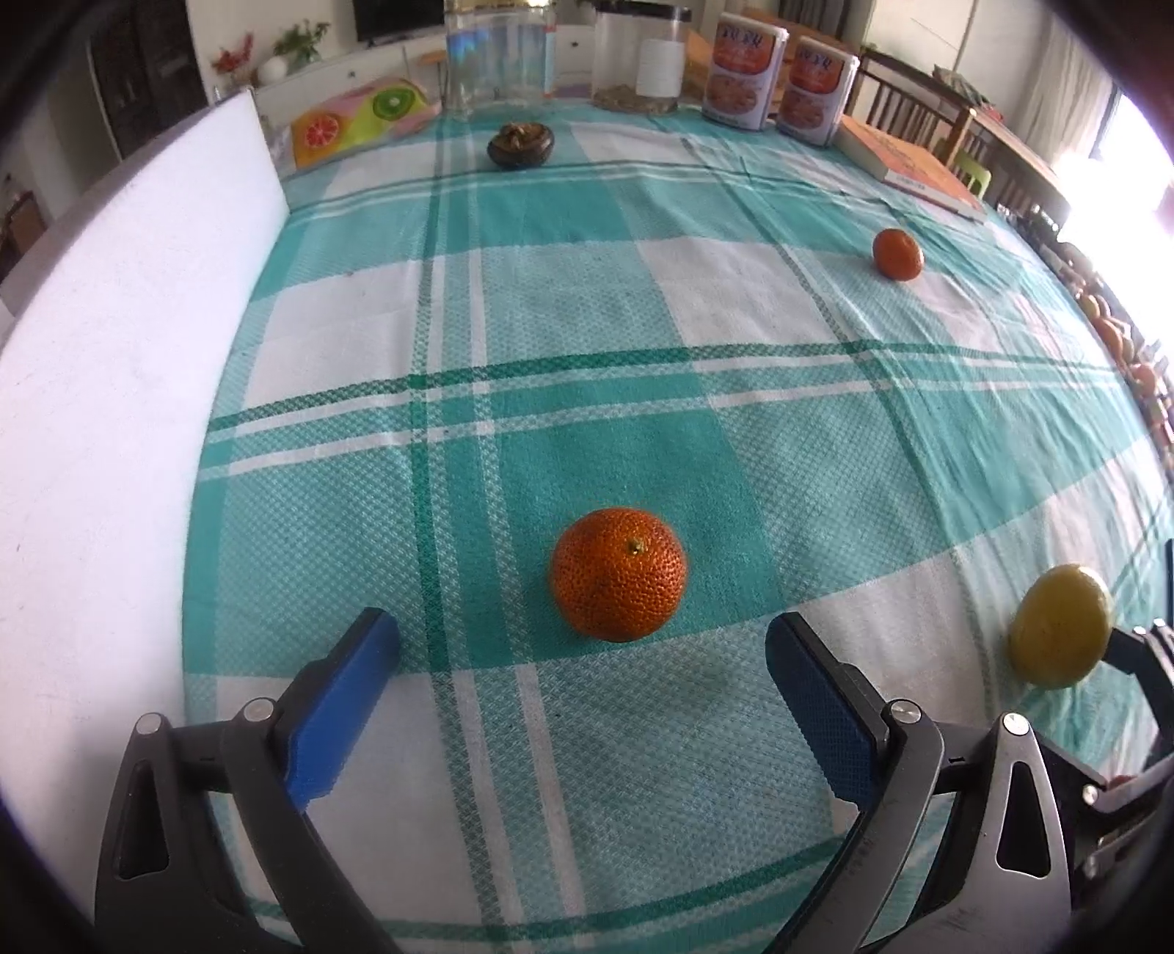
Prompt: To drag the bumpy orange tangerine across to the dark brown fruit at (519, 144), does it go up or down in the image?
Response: Up.

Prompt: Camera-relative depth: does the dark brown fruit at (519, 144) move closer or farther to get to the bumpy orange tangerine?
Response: Closer.

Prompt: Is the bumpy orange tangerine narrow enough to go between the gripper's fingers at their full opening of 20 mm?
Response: No.

